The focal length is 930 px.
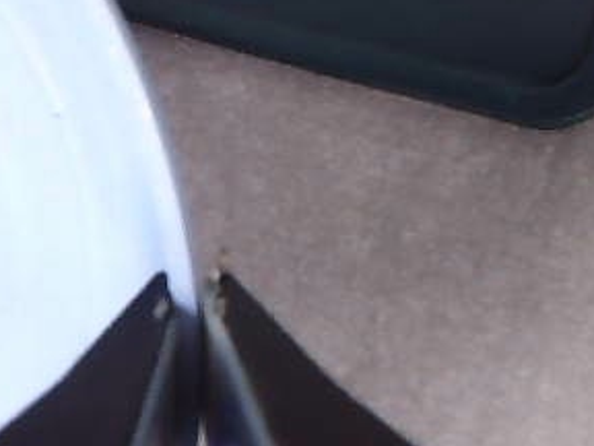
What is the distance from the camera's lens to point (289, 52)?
332 mm

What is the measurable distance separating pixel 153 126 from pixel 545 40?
229 mm

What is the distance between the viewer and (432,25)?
32.4cm

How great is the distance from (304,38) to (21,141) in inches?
7.84

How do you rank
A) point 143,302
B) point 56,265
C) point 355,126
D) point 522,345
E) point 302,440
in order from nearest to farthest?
point 302,440 < point 143,302 < point 56,265 < point 522,345 < point 355,126

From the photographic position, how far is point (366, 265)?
0.319 metres

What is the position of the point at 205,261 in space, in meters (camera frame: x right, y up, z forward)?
(-0.032, -0.014, 0.331)

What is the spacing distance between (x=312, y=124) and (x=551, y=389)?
0.113 metres

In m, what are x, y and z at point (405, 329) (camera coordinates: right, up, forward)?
(0.035, -0.034, 0.314)

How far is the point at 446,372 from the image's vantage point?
0.309 metres

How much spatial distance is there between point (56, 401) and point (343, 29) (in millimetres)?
256

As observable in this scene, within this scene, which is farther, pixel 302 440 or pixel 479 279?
pixel 479 279

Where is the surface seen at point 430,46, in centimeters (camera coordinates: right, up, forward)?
(4.6, 6.1, 32.4)

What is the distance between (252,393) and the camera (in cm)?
9.7

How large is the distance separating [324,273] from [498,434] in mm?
72

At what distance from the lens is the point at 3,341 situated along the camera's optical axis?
157 mm

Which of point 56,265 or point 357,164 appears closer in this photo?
point 56,265

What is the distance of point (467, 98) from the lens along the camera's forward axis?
317mm

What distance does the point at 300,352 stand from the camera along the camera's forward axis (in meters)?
0.108

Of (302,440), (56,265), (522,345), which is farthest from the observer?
(522,345)

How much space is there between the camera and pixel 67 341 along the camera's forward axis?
0.152 meters

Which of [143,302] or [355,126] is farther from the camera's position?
[355,126]

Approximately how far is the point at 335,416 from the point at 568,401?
22.5cm
